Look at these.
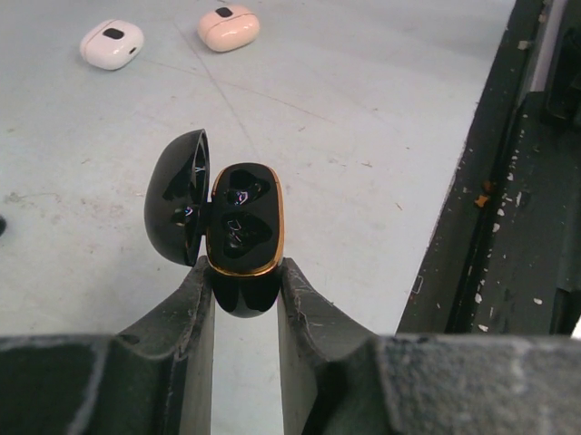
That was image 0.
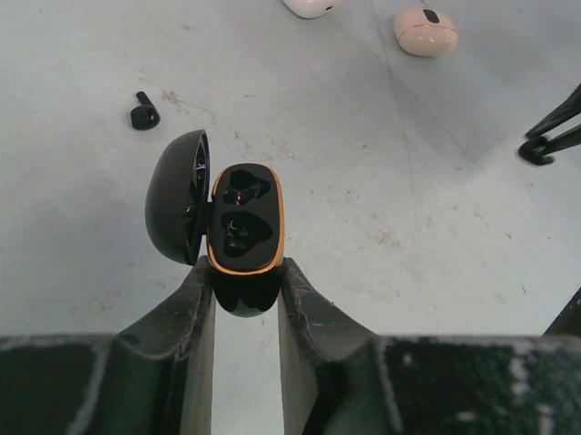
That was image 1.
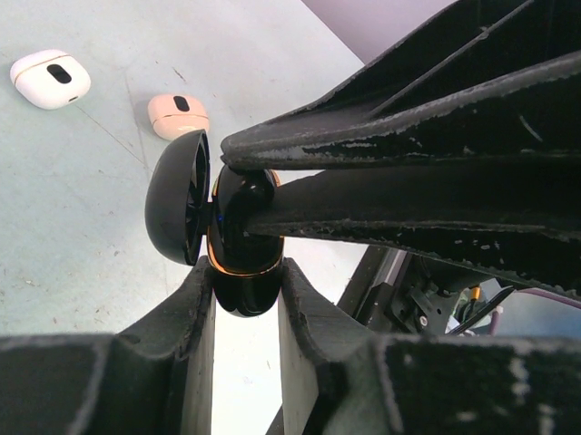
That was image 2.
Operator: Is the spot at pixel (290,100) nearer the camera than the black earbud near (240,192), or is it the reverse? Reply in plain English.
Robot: The black earbud near (240,192) sits closer.
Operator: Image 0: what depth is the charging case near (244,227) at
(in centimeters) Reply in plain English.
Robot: 11.7 cm, roughly.
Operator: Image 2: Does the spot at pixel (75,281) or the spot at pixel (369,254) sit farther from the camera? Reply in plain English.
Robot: The spot at pixel (369,254) sits farther back.
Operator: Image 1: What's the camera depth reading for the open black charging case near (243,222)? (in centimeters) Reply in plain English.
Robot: Estimated at 11.7 cm.
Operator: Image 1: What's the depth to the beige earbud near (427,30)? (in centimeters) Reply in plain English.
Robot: It's about 33.3 cm away.
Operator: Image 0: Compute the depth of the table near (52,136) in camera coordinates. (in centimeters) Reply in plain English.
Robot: The table near (52,136) sits about 29.1 cm away.
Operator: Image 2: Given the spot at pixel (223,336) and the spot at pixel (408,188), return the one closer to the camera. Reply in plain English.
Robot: The spot at pixel (408,188).
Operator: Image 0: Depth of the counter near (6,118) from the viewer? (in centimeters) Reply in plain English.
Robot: 29.9 cm from the camera.
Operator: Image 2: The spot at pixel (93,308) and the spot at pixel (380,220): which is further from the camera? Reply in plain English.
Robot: It would be the spot at pixel (93,308).
